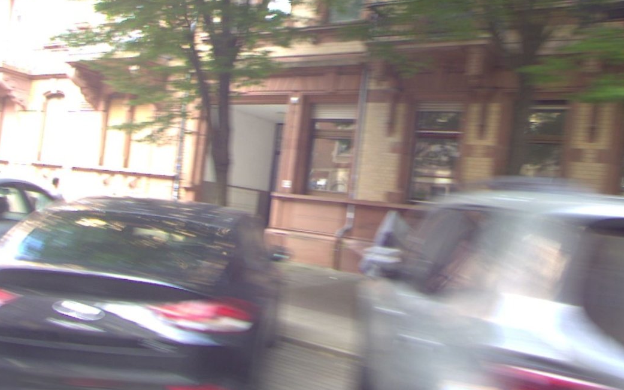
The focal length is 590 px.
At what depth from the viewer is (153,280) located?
293 centimetres

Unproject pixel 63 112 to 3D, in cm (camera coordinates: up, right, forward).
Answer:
(253, -799, 1962)

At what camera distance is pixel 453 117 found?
1386 cm

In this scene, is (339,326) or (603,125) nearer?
(339,326)

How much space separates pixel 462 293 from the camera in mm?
2196

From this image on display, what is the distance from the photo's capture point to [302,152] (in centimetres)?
1403

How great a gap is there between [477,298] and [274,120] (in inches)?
638

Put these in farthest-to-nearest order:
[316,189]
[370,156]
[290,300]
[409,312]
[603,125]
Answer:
[316,189] > [370,156] > [603,125] > [290,300] > [409,312]

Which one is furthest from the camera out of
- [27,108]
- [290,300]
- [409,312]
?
[27,108]

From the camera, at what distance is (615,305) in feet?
5.09

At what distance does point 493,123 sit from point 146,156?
32.9 feet

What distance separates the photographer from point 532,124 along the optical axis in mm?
7573

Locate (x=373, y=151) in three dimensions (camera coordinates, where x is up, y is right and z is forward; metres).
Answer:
(0.89, 1.33, 12.65)

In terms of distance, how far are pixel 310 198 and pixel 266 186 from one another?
193 inches

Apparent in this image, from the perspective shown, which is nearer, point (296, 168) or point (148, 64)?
point (148, 64)

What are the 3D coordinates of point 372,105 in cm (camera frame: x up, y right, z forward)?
(183, 132, 1281)

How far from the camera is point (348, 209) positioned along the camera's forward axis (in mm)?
13013

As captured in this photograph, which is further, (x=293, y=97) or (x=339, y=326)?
(x=293, y=97)

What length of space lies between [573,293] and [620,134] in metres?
9.60

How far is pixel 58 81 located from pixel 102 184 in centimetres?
419

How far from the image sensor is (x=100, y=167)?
1774cm

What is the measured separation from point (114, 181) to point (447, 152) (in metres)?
9.78

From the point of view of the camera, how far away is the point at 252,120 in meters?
17.5
